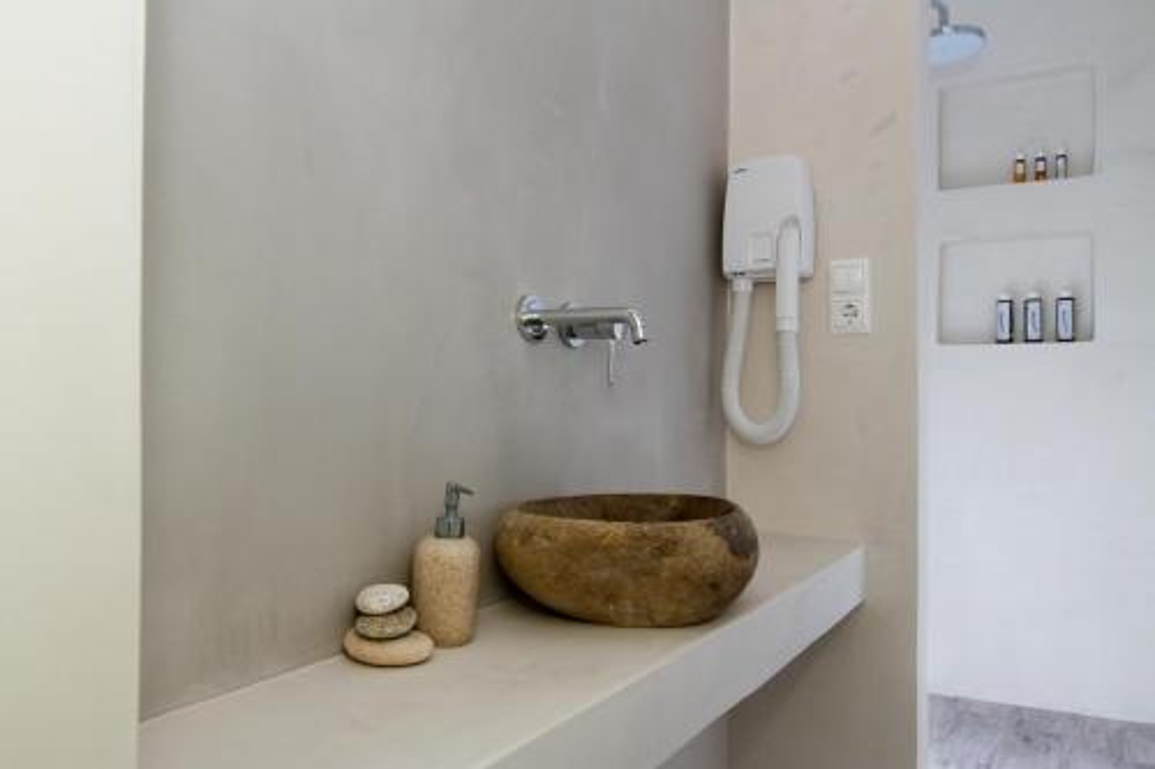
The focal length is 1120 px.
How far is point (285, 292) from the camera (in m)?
1.32
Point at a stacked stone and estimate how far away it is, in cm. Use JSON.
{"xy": [386, 629], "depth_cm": 135.8}
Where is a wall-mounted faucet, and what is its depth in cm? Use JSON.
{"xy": [580, 326], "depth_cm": 169.6}
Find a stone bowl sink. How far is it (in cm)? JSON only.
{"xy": [629, 557], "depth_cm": 144.4}
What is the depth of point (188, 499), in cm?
122.3
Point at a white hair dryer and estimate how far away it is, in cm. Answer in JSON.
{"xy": [765, 259], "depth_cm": 226.9}
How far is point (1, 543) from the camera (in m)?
0.89
